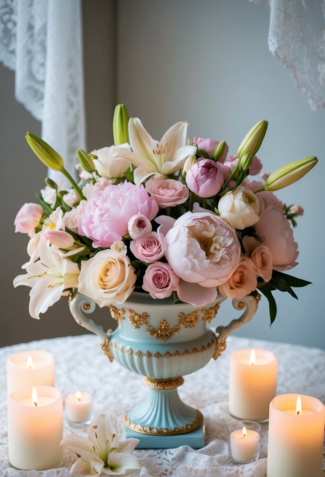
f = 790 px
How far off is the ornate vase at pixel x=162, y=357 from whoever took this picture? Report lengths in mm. about 1203 mm
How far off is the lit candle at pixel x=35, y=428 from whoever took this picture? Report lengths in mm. about 1116 mm
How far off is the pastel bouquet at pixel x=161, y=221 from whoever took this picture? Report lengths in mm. about 1128 mm
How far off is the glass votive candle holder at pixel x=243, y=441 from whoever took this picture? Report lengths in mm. about 1147 mm
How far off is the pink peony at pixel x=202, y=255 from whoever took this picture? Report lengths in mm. about 1063 mm
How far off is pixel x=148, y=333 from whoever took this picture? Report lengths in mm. about 1197 mm
